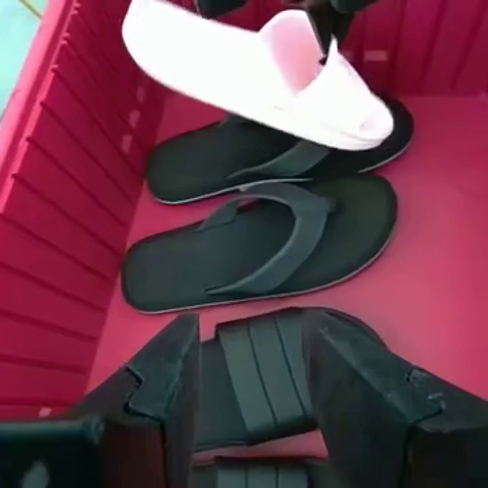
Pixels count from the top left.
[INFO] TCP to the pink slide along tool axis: 25.1 centimeters
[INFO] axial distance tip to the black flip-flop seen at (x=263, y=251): 29.4 centimeters
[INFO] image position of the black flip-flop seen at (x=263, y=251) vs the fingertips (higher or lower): higher
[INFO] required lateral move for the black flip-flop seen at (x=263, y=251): right
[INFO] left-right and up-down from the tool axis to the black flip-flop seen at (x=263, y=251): right 3.8 centimeters and down 8.9 centimeters
